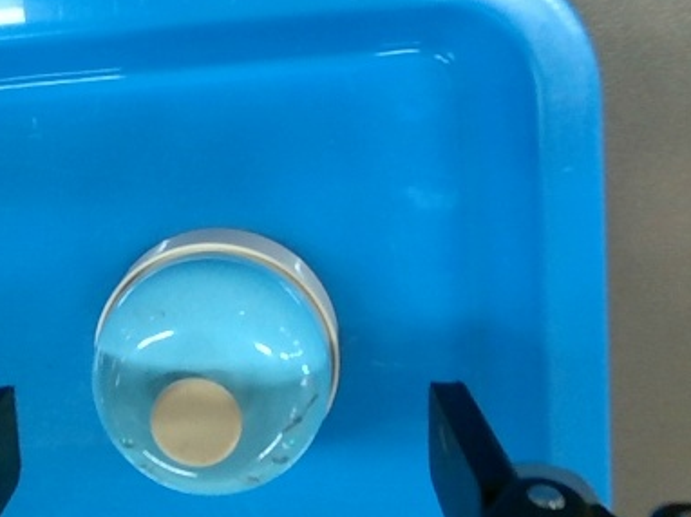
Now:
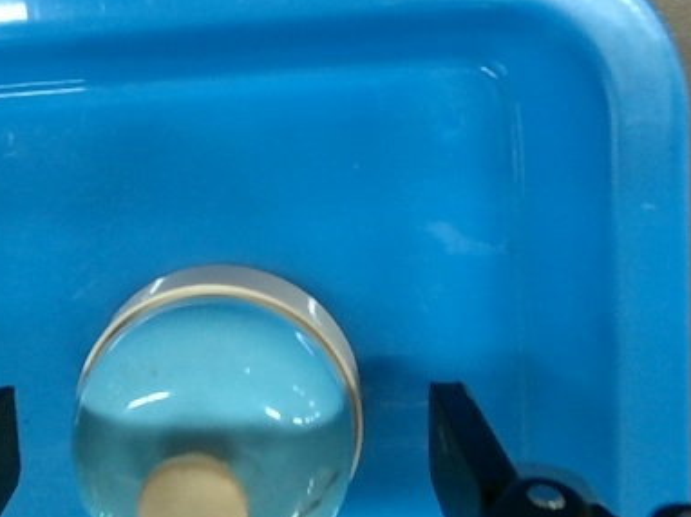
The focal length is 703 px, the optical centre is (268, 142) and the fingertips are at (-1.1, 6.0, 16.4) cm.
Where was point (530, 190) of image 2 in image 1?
[478, 161]
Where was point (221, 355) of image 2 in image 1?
[219, 301]
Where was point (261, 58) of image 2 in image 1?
[250, 49]
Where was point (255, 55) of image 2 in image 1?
[245, 46]
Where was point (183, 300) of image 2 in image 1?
[186, 257]
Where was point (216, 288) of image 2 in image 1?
[214, 246]
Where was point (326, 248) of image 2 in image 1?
[309, 214]
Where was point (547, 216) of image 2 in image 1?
[491, 183]
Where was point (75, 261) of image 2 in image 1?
[87, 229]
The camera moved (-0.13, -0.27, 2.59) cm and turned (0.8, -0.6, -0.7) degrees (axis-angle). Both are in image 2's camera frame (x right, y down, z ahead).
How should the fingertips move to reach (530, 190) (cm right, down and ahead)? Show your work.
Match in image 1: (478, 161)
Lens distortion: small
Corrected for the turn = (478, 161) rotated by (-0.8, 0.6, 0.7) degrees = (486, 174)
Shift in x = 486 - 530 = -44 px
Pixels from centre = 486 - 268 = 218 px
Depth = (focal length · move right - pixels from centre · move ahead) / shift = (703 · (-0.13) - 218 · 2.59) / (-44) = (-91.39 - 564.62) / (-44) = -656.01 / (-44) = 14.9 cm
Right of the camera = (x - centre x) · depth / focal length = (530 - 268) · 14.9 / 703 = 5.6 cm
Down from the camera = (y - centre y) · depth / focal length = (190 - 142) · 14.9 / 703 = 1.0 cm
From the fingertips = (right, down, depth) - fingertips = (5.6, 1.0, 14.9) - (-1.1, 6.0, 16.4) = (6.7, -5.0, -1.5) cm
Between the fingers? no
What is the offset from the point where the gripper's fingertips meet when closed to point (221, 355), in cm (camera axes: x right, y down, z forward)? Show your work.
Match in image 1: (219, 301)
Lens distortion: small
Corrected for the turn = (219, 301) rotated by (-0.8, 0.6, 0.7) degrees = (224, 311)
Shift in y = 311 - 355 = -44 px
Pixels from centre = 311 - 142 = 169 px
Depth = (focal length · move down - pixels from centre · move ahead) / shift = (703 · (-0.27) - 169 · 2.59) / (-44) = (-189.81 - 437.71) / (-44) = -627.52 / (-44) = 14.3 cm
Right of the camera = (x - centre x) · depth / focal length = (221 - 268) · 14.3 / 703 = -1.0 cm
Down from the camera = (y - centre y) · depth / focal length = (355 - 142) · 14.3 / 703 = 4.3 cm
From the fingertips = (right, down, depth) - fingertips = (-1.0, 4.3, 14.3) - (-1.1, 6.0, 16.4) = (0.1, -1.7, -2.1) cm
Between the fingers? no
